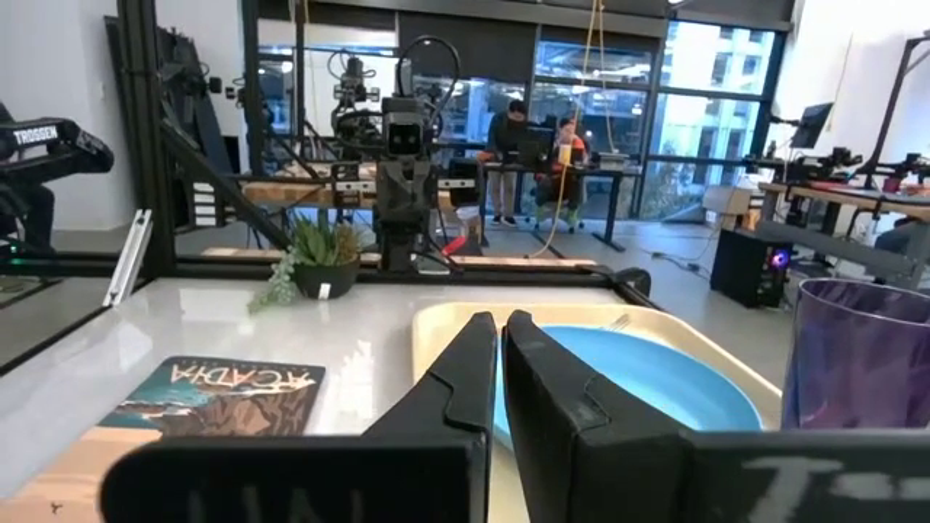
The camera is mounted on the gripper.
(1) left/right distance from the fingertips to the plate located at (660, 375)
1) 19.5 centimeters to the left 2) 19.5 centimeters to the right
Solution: 2
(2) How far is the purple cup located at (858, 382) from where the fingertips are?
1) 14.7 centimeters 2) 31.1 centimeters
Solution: 2
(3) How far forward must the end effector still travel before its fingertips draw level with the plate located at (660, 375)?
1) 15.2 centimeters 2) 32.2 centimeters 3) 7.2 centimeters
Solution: 2
